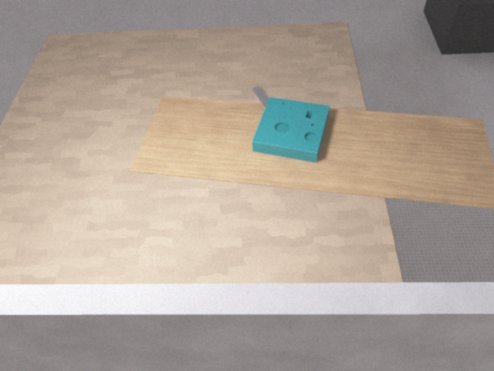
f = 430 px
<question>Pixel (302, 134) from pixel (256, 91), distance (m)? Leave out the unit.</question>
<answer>0.185</answer>
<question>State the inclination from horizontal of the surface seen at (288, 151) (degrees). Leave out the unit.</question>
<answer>89</answer>
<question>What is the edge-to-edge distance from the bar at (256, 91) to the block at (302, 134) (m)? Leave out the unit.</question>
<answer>0.005</answer>
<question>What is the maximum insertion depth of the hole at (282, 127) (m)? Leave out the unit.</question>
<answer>0.006</answer>
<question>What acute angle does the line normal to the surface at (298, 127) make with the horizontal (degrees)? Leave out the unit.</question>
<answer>90</answer>
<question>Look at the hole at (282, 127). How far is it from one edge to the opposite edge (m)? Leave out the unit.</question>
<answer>0.030</answer>
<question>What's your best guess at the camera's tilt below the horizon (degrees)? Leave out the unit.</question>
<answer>52</answer>
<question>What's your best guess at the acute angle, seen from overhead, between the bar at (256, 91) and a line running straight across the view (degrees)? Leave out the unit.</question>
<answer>66</answer>
